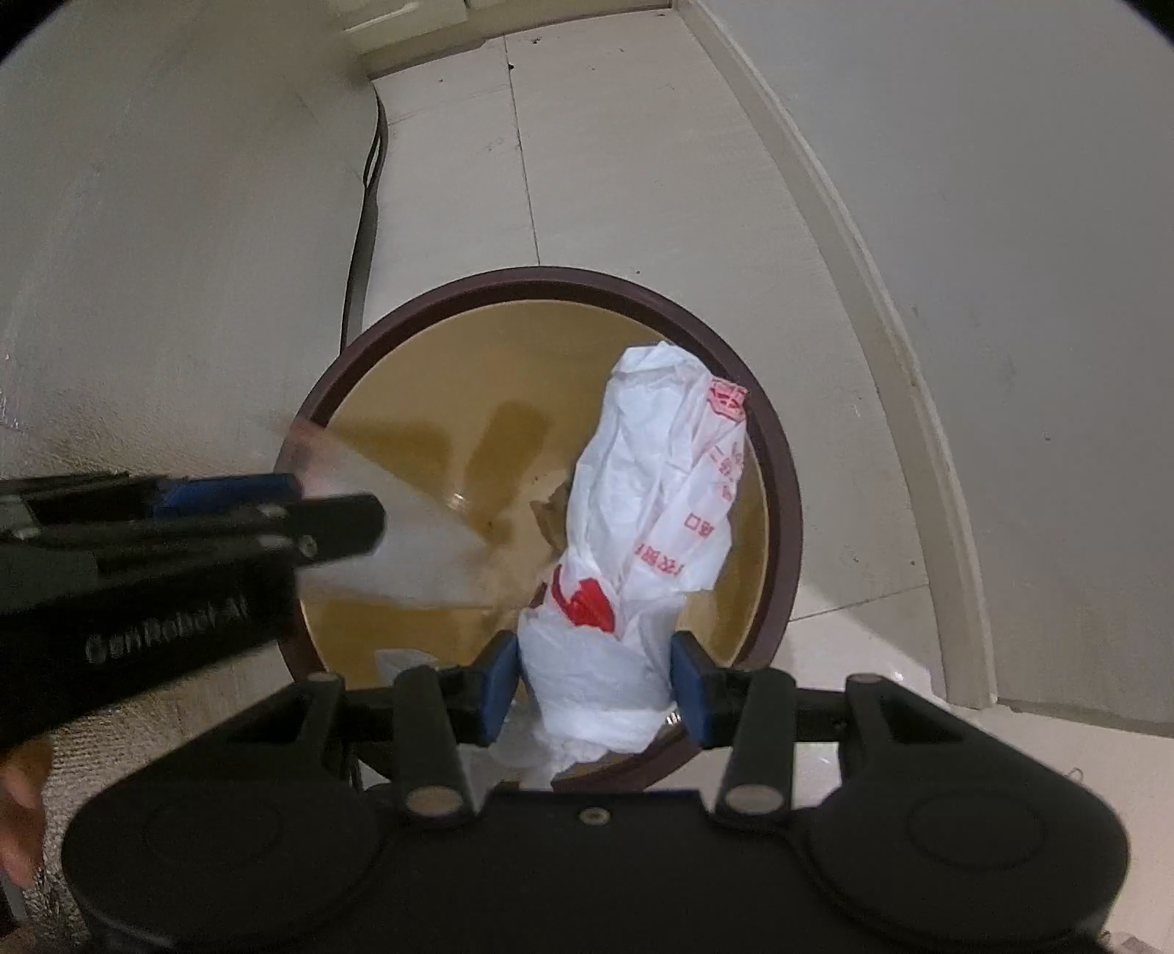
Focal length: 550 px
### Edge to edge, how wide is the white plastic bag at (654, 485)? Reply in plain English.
Around 4.0 centimetres, I'd say.

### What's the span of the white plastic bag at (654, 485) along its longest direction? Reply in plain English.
It comes to about 9.7 centimetres.

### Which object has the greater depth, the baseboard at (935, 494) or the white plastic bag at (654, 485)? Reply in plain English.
The baseboard is farther.

